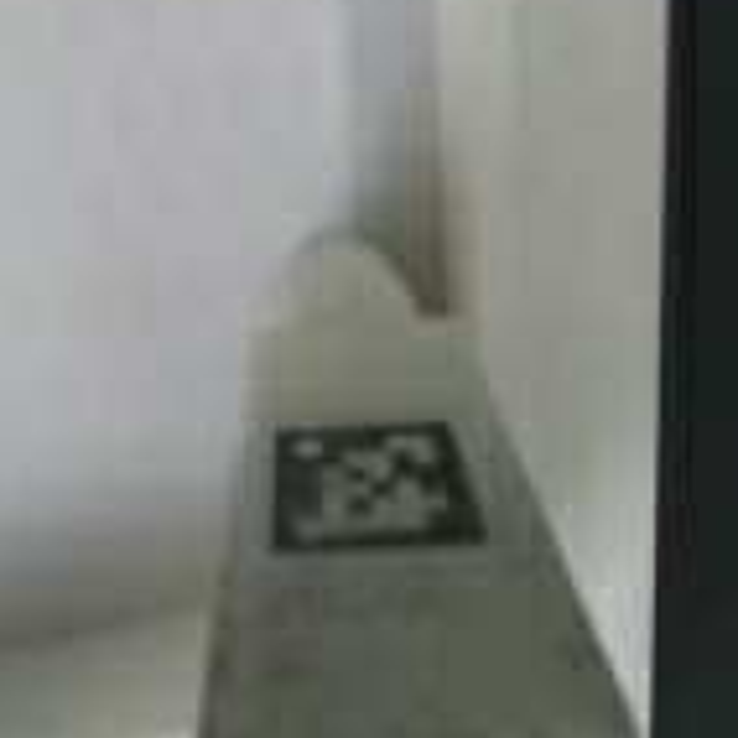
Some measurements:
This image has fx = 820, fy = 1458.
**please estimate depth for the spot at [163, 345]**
Close to 5.5 inches.

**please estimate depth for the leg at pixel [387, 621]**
Close to 2.8 inches.

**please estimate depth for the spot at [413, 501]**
Close to 3.3 inches.

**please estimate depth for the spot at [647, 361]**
Close to 4.9 inches.

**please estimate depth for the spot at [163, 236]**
Close to 5.4 inches.

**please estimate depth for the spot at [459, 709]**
Close to 2.5 inches.

